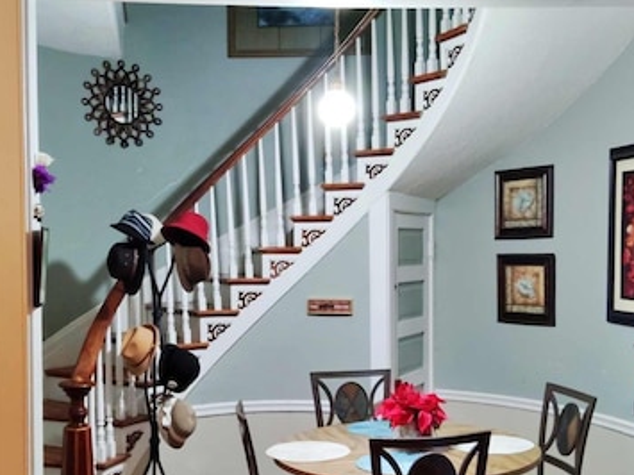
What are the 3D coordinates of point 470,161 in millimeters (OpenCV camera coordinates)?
(937, -460, 4609)

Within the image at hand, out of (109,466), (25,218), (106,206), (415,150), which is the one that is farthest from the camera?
(106,206)

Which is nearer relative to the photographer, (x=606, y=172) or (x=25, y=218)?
(x=25, y=218)

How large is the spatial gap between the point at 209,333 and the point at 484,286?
1.79m

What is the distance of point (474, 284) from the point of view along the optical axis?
483 cm

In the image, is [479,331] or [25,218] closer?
[25,218]

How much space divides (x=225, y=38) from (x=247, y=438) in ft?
11.6

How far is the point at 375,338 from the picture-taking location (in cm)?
438

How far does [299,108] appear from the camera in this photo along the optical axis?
4.73m

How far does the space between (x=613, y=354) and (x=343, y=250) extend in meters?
1.57

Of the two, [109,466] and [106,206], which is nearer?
[109,466]

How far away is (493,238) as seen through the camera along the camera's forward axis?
4.71m

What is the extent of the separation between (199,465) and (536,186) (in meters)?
2.56

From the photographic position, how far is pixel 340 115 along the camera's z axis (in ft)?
14.1

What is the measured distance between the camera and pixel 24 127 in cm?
233

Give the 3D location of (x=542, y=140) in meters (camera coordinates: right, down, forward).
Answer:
(1.31, -0.56, 4.41)

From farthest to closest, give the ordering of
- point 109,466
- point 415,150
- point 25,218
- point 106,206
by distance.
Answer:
1. point 106,206
2. point 415,150
3. point 109,466
4. point 25,218

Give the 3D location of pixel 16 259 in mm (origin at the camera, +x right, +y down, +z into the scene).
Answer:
(-963, 72, 2308)

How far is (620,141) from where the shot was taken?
3.88 m

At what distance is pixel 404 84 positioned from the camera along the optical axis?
15.0 feet

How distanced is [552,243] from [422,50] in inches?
53.2

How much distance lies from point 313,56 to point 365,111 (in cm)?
116

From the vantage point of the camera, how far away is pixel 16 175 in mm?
2315
